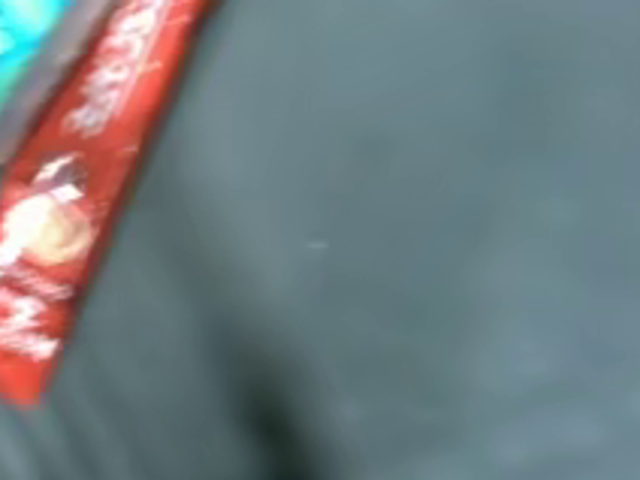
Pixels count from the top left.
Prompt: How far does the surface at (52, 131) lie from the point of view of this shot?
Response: 23.1 centimeters

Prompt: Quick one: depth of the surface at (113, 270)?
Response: 24.9 centimeters

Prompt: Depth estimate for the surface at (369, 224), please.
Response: 24.6 centimeters

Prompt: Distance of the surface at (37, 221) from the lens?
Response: 23.5 centimeters

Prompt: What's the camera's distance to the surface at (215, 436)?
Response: 25.9 centimeters

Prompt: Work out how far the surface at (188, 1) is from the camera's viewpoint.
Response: 22.3 centimeters

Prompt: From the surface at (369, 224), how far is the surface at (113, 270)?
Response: 6.6 centimeters

